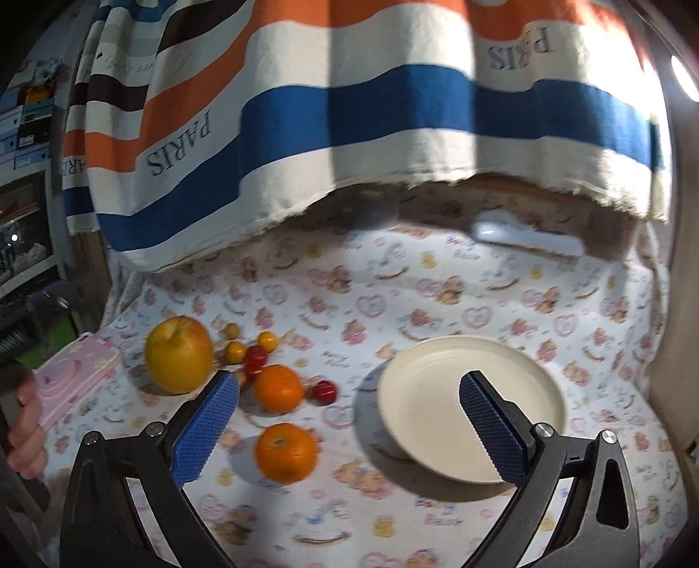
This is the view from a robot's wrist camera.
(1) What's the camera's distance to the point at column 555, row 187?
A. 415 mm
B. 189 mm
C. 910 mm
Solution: B
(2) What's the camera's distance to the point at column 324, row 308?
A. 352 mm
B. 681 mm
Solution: A
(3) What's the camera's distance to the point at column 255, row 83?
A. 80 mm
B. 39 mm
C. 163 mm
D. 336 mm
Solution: C
